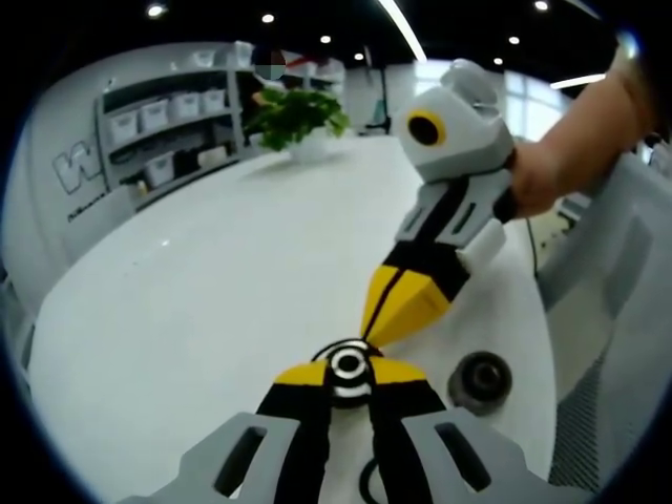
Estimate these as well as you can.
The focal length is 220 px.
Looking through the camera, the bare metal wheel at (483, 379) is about 3.9 in away.
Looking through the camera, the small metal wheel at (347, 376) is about 4.5 in away.
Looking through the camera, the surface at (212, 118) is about 64.1 in away.
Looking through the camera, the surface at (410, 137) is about 5.3 in away.
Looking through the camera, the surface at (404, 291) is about 4.4 in away.
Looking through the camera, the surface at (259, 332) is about 6.6 in away.
